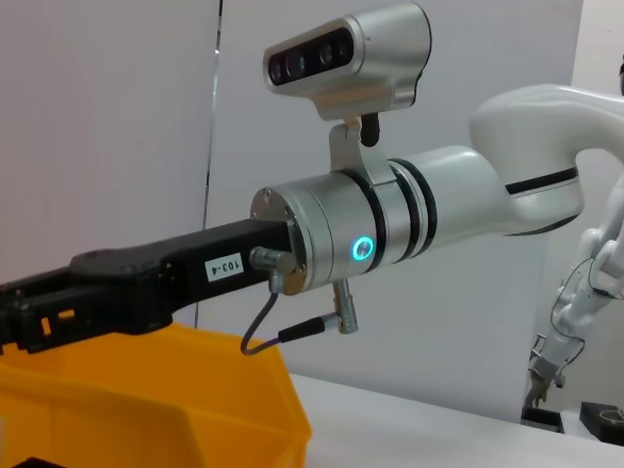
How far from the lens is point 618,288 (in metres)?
1.708

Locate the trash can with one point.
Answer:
(187, 412)

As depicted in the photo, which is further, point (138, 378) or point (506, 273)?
point (506, 273)

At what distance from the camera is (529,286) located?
27.69 inches

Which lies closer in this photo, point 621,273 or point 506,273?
point 506,273

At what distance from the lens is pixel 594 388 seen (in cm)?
223.4

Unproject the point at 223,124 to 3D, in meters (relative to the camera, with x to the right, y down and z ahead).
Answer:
(-0.107, -0.133, 0.786)

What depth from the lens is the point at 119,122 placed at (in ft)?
2.081

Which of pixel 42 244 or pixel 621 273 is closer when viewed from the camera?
pixel 42 244

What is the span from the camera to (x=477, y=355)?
725mm

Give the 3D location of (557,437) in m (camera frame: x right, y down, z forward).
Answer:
(0.250, 0.208, 0.666)

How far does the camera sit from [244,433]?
0.479 m

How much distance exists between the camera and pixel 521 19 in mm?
679

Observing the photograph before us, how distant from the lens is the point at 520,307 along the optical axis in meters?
0.708

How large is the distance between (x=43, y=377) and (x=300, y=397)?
0.368m

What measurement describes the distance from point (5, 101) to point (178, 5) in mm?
243

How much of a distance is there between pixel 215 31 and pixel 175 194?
0.202 metres

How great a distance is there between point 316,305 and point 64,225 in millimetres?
307
